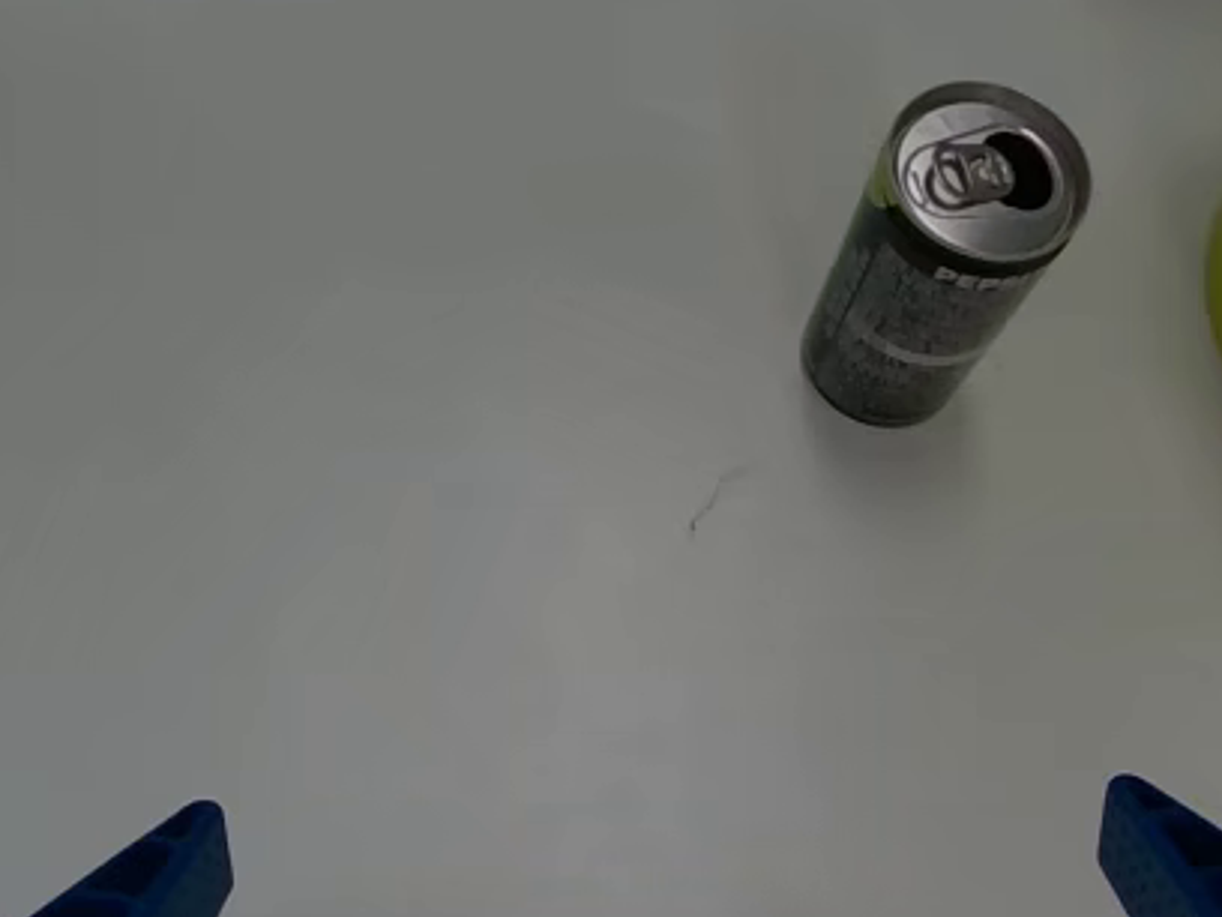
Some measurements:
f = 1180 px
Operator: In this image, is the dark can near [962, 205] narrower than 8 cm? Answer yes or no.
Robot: Yes.
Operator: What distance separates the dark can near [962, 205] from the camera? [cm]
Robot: Roughly 28.1 cm.
